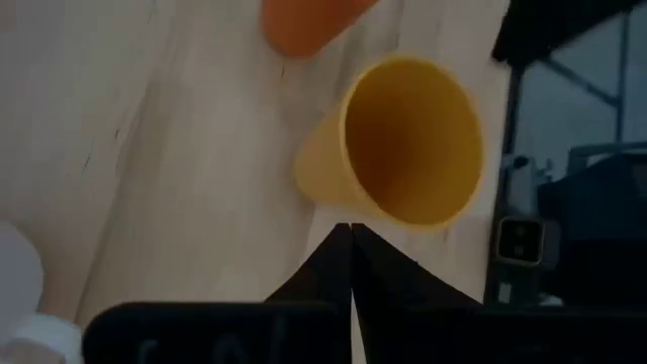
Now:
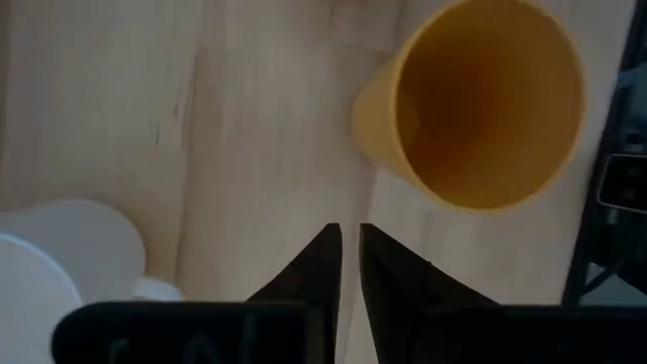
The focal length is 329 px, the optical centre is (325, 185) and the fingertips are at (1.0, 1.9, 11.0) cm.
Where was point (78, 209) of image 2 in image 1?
out of view
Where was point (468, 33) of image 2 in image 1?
[395, 91]
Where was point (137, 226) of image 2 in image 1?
[42, 255]
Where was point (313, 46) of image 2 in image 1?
[264, 97]
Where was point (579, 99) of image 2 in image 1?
[479, 154]
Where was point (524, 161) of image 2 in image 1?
[440, 193]
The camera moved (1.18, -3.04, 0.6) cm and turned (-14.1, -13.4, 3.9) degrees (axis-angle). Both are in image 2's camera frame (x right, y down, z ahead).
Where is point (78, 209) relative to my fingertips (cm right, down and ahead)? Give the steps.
In image 1: out of view, so can't triangulate
Estimated depth: about 19.1 cm
Right of the camera: about -14.6 cm
Down from the camera: about 1.4 cm
Offset = (right, down, depth) - fingertips = (-14.6, 1.4, 19.1) - (1.0, 1.9, 11.0) = (-15.6, -0.5, 8.1) cm
Between the fingers? no
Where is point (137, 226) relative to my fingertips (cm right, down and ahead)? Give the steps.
In image 1: (42, 255)
Lens distortion: small
With the camera's turn undone = (42, 255) rotated by (14.1, 13.4, -3.9) degrees = (162, 182)
Shift in y = 182 - 226 = -44 px
Pixels from centre = 182 - 185 = -3 px
Depth = (focal length * move down - pixels from centre * move ahead) / shift = (329 * (-3.04) - (-3) * 0.6) / (-44) = (-1000.16 - (-1.8)) / (-44) = -998.36 / (-44) = 22.7 cm
Right of the camera = (x - centre x) * depth / focal length = (137 - 325) * 22.7 / 329 = -13.0 cm
Down from the camera = (y - centre y) * depth / focal length = (226 - 185) * 22.7 / 329 = 2.8 cm
Offset = (right, down, depth) - fingertips = (-13.0, 2.8, 22.7) - (1.0, 1.9, 11.0) = (-14.0, 0.9, 11.7) cm
Between the fingers? no
